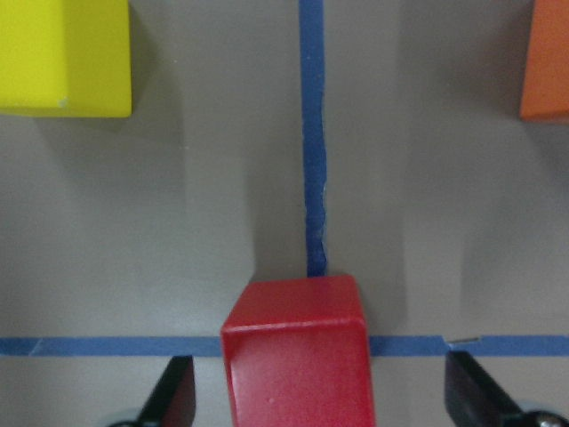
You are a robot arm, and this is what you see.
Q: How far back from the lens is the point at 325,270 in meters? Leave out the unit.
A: 0.183
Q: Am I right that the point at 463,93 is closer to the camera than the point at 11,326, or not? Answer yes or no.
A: Yes.
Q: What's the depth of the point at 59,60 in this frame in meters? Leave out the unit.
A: 0.130
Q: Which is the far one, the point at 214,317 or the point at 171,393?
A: point at 214,317
